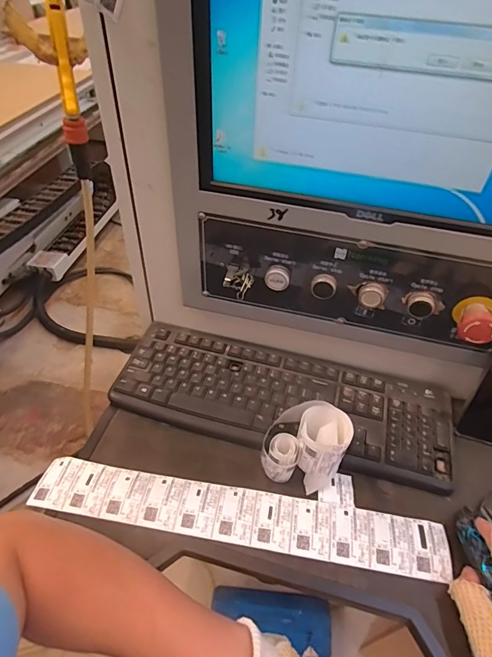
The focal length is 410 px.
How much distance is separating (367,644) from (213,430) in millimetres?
1182

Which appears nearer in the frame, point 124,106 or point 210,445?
point 124,106

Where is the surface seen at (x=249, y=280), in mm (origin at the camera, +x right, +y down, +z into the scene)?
(4, -56, 481)

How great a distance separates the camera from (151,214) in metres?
0.51

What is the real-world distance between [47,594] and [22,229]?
6.725ft

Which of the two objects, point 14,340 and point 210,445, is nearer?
point 210,445

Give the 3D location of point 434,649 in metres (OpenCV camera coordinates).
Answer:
(0.174, 0.296, 0.379)

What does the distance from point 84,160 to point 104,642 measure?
1.755 feet

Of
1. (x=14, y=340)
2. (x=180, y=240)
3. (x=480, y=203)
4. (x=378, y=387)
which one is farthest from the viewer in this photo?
(x=14, y=340)

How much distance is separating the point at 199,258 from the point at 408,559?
1.332 ft

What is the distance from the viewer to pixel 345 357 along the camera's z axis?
627 millimetres

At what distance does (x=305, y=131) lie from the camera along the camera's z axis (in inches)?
15.22

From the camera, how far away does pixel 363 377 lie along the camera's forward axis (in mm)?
572

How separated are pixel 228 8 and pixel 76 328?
2.18 metres

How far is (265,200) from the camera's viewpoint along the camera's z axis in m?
0.44

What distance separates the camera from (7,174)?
2.14m

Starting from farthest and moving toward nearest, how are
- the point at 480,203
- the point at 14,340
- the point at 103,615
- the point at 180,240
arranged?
the point at 14,340 → the point at 180,240 → the point at 480,203 → the point at 103,615

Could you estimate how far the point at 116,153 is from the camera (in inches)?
18.14

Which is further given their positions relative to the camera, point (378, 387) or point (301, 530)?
point (378, 387)

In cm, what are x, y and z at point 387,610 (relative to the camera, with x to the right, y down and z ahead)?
(13.8, 27.5, 40.1)

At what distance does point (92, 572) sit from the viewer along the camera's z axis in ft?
1.15

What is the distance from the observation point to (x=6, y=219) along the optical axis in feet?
6.46

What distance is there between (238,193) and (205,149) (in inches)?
2.20
